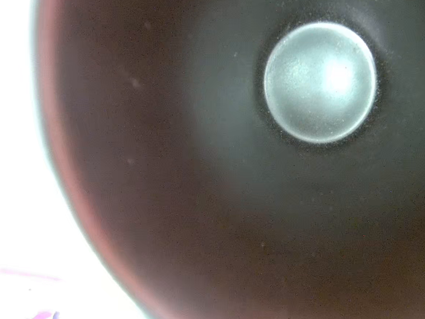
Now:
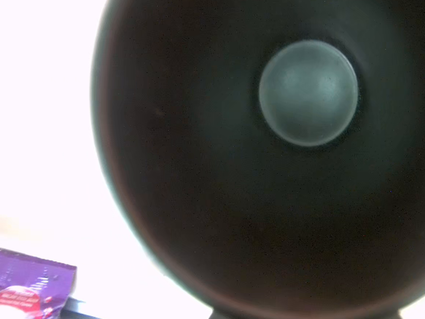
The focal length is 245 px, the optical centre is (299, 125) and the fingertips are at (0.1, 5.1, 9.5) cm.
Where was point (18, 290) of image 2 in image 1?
[1, 305]
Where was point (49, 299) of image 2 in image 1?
[35, 314]
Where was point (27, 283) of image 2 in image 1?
[10, 297]
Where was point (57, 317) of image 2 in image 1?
out of view
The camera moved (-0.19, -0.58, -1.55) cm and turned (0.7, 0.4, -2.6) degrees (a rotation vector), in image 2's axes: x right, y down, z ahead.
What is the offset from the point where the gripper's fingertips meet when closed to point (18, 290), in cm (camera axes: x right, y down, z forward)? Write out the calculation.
Match in image 1: (1, 305)
Lens distortion: small
Corrected for the turn = (1, 305) rotated by (-0.7, -0.4, 2.6) degrees = (-14, 297)
Disparity in x = -14 - 18 = -32 px
Pixels from centre = -14 - 299 = -313 px
Depth = (focal length * move right - pixels from centre * move ahead) / disparity = (245 * (-0.19) - (-313) * (-1.55)) / (-32) = (-46.55 - 485.15) / (-32) = -531.7 / (-32) = 16.6 cm
Right of the camera ≈ -19.1 cm
Down from the camera ≈ 10.4 cm
From the fingertips = (right, down, depth) - fingertips = (-19.1, 10.4, 16.6) - (0.1, 5.1, 9.5) = (-19.2, 5.3, 7.1) cm
Between the fingers? no
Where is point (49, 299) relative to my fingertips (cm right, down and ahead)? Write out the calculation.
Match in image 1: (35, 314)
Lens distortion: small
Corrected for the turn = (35, 314) rotated by (-0.7, -0.4, 2.6) degrees = (20, 308)
Disparity in x = 20 - 49 = -29 px
Pixels from centre = 20 - 299 = -279 px
Depth = (focal length * move right - pixels from centre * move ahead) / disparity = (245 * (-0.19) - (-279) * (-1.55)) / (-29) = (-46.55 - 432.45) / (-29) = -479 / (-29) = 16.5 cm
Right of the camera ≈ -16.9 cm
Down from the camera ≈ 10.9 cm
From the fingertips = (right, down, depth) - fingertips = (-16.9, 10.9, 16.5) - (0.1, 5.1, 9.5) = (-17.0, 5.8, 7.0) cm
Between the fingers? no
